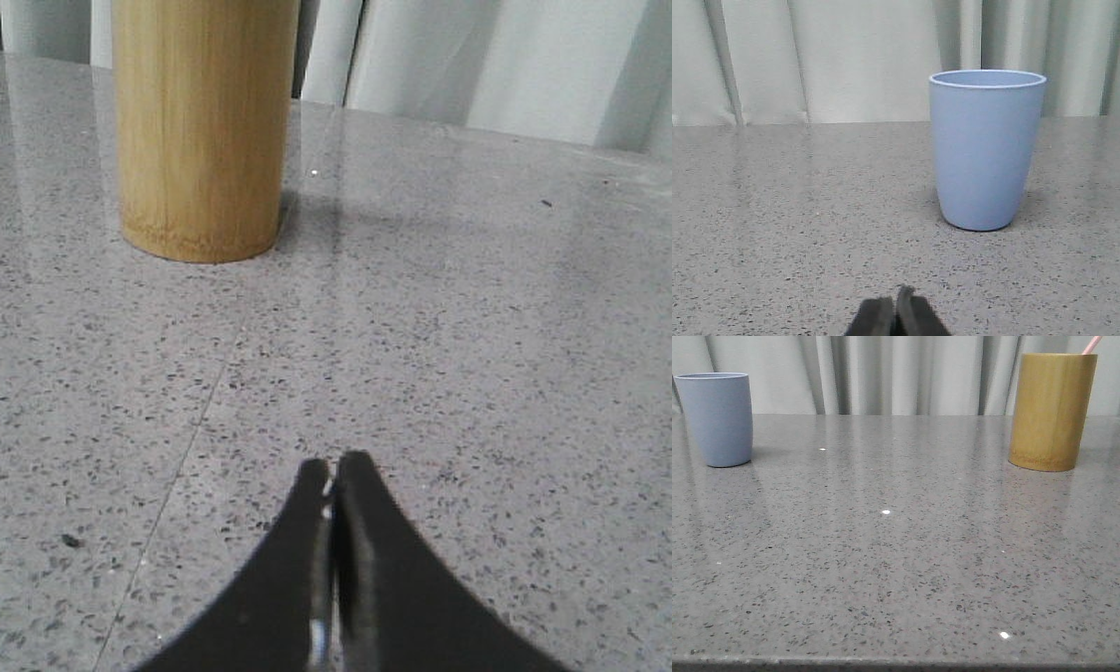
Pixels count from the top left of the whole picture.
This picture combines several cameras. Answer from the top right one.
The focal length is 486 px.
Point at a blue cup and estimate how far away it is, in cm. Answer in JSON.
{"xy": [984, 149], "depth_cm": 31.8}
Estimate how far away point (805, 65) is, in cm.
63.0
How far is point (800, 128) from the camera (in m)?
0.633
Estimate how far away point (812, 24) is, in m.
0.610
